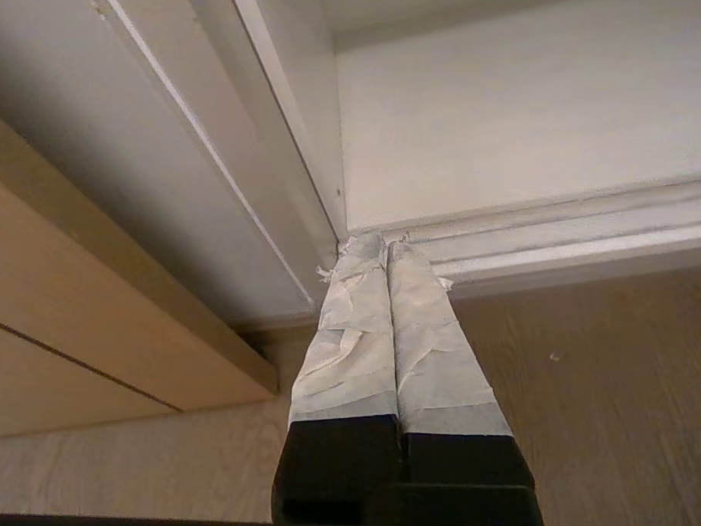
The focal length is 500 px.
range delta the bottom shelf at pixel (571, 112) minus the wood-grain floor at pixel (647, 389)	13.8 cm
the bottom door track at pixel (608, 228) z-depth	67.7 cm
viewer distance to the pale grey panel at pixel (96, 159)	41.5 cm
